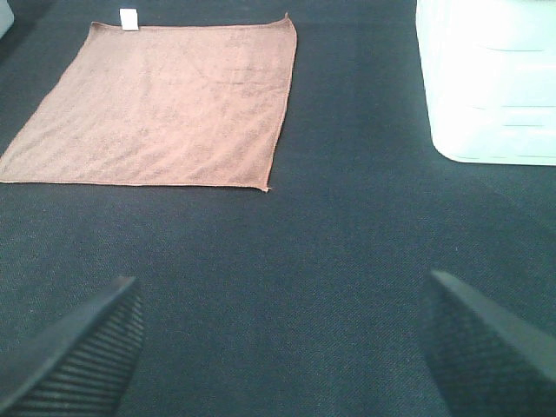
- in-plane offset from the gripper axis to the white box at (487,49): 0.186m to the right and 0.053m up.
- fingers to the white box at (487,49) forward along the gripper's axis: 0.291m.
